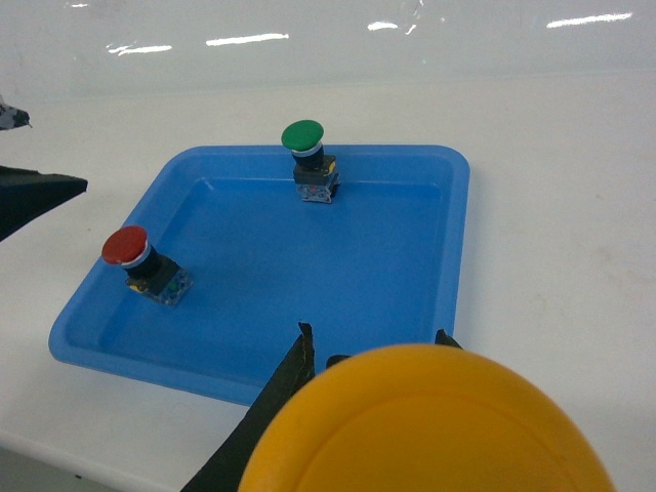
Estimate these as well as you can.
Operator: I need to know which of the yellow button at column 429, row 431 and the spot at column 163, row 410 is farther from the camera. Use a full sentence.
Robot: Of the yellow button at column 429, row 431 and the spot at column 163, row 410, the more distant from the viewpoint is the spot at column 163, row 410.
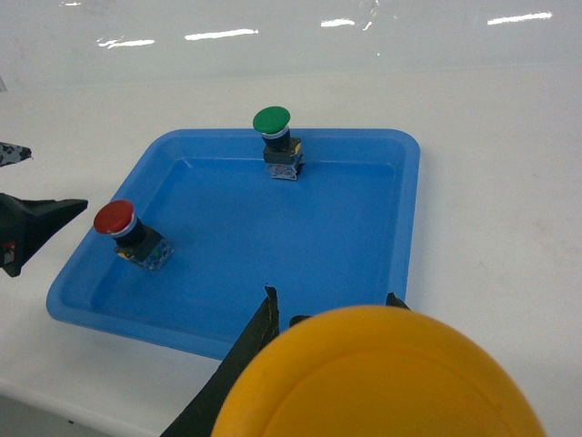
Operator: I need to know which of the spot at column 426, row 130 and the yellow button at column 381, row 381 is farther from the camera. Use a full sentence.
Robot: Of the spot at column 426, row 130 and the yellow button at column 381, row 381, the more distant from the viewpoint is the spot at column 426, row 130.
